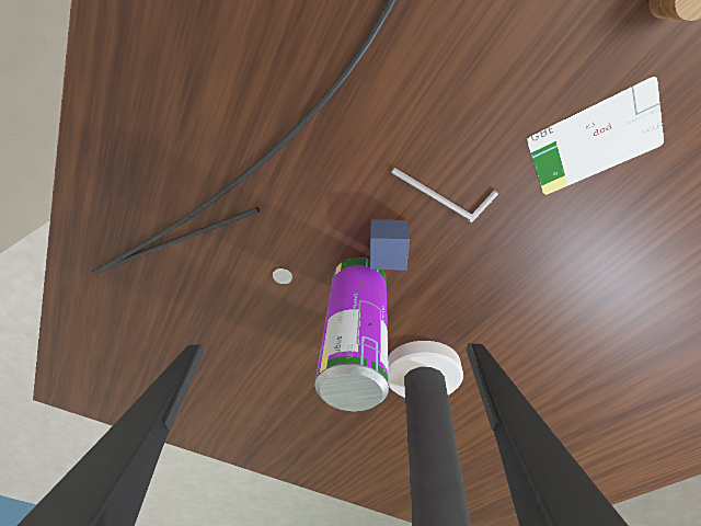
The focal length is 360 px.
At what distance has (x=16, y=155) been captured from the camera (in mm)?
593

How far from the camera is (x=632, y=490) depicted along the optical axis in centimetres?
58.8

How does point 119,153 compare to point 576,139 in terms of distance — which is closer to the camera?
point 576,139

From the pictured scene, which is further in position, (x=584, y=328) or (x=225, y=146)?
(x=584, y=328)

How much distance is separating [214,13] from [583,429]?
0.62 meters

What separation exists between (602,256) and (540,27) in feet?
0.68

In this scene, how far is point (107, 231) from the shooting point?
35.1 cm

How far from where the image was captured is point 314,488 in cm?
66.2

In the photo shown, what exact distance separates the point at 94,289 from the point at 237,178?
0.763 ft

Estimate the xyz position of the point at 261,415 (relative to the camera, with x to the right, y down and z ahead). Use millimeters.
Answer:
(-131, 224, 529)

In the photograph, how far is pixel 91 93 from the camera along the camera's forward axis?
27.6 centimetres

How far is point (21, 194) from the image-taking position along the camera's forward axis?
0.65 meters

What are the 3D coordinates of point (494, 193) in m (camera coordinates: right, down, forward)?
(0.119, -0.057, 0.297)

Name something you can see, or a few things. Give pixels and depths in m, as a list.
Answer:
- coin [283,275]: 0.367 m
- block [389,244]: 0.301 m
- card [598,137]: 0.270 m
- hex key [444,199]: 0.304 m
- can [355,339]: 0.262 m

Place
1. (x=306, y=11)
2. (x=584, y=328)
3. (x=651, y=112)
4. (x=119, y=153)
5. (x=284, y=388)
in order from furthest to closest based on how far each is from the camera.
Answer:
1. (x=284, y=388)
2. (x=584, y=328)
3. (x=119, y=153)
4. (x=651, y=112)
5. (x=306, y=11)

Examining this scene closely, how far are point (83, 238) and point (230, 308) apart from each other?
0.517 feet

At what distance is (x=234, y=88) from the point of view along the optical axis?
267mm

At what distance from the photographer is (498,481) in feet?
1.97
